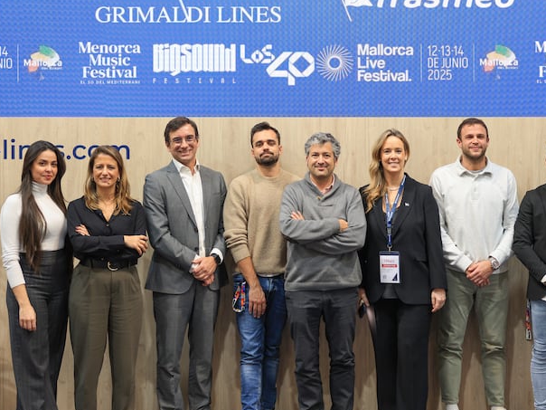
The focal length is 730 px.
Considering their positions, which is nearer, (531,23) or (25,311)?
(25,311)

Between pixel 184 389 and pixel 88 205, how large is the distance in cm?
139

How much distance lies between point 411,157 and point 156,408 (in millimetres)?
2201

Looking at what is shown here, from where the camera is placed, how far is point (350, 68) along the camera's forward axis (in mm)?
4475

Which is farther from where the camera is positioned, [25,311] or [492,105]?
[492,105]

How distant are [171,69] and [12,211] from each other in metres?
1.41

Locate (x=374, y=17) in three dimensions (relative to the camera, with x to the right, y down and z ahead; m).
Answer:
(0.63, -1.16, 4.46)

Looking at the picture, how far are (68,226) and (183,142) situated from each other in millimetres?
764

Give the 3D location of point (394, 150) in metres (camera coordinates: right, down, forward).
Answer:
(0.66, -0.30, 3.95)

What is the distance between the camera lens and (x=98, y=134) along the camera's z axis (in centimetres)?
459

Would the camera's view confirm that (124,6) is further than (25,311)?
Yes

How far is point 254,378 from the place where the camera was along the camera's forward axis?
4.14m

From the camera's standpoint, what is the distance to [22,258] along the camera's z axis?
373 cm

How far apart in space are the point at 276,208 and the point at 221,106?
0.84 meters

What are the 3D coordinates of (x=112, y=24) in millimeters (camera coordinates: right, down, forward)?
(-996, -1121, 4581)

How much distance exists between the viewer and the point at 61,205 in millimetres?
3846

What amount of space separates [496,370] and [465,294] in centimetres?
49

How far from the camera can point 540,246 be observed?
3.92 m

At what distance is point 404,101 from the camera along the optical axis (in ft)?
14.7

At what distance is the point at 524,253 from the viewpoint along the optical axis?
3.90 m

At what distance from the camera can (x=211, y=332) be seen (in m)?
4.22
